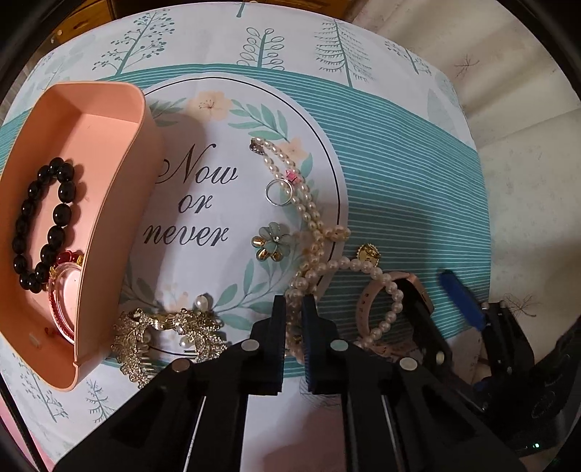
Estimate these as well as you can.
Prompt: If the gold leaf hair comb at pixel 134,342 were shoved sideways into the pink-strapped watch at pixel 364,305, which side of the gold leaf hair comb at pixel 134,342 would take the hit, right or left, as the camera sees it?
Response: right

Prompt: With a horizontal ruler's zero at the left edge of the photo, which has the smaller reading, the green flower brooch at pixel 272,242 or the small gold charm at pixel 369,252?
Response: the green flower brooch

Prompt: If the pink-strapped watch at pixel 364,305 rolls and bumps the green flower brooch at pixel 272,242, does the green flower brooch at pixel 272,242 get pushed left or right as the camera sees it?
Response: left

Prompt: To touch the gold leaf hair comb at pixel 134,342 and then the small gold charm at pixel 369,252, should the gripper travel to the right or left?
Response: right

Prompt: Compared with panning left, does panning the camera right carry more or less chance of the pink box at pixel 120,232 blocking the middle of the view?
Response: less

